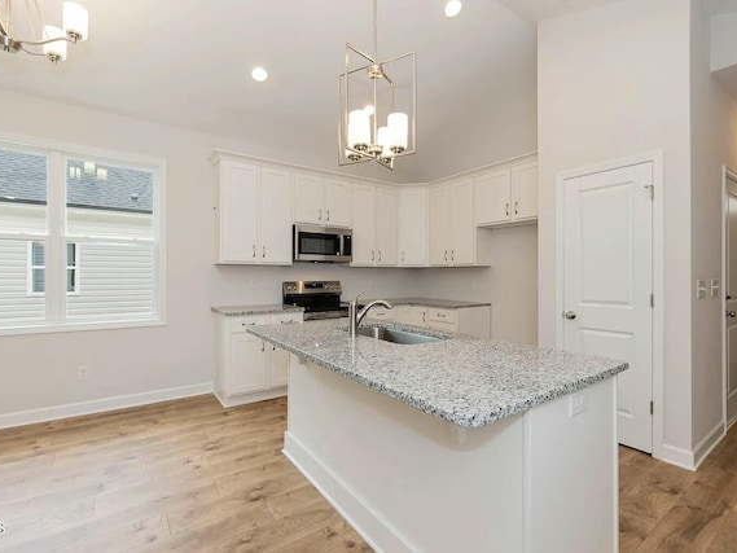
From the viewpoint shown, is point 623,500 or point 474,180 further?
point 474,180

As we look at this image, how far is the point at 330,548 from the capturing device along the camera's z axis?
1827mm

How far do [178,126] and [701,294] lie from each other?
4.68 m

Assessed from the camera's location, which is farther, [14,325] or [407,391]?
[14,325]

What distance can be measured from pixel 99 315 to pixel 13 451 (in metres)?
1.23

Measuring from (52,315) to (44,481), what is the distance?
5.23ft

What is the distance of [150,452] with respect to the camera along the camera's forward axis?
2801 mm

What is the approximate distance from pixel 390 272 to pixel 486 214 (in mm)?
1629

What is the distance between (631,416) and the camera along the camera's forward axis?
271cm

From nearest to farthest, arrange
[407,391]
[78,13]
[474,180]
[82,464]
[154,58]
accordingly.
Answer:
[407,391]
[78,13]
[82,464]
[154,58]
[474,180]

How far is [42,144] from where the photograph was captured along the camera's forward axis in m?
3.38

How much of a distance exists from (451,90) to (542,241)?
6.76 feet

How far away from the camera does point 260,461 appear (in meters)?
2.66

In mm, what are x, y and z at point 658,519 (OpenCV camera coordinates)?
(1490, 1249, 1957)

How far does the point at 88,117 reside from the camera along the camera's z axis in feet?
11.7

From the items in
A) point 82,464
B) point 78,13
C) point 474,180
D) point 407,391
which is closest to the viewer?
point 407,391

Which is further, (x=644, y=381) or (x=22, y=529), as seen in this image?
(x=644, y=381)

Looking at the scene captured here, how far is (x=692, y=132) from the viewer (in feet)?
8.00

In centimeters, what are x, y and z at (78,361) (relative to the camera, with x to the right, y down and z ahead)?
(-260, 77, 354)

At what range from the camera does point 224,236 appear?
3914mm

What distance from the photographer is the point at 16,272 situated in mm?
3349

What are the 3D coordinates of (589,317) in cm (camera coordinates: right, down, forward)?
(168, 31, 290)

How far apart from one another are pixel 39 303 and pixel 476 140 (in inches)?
188
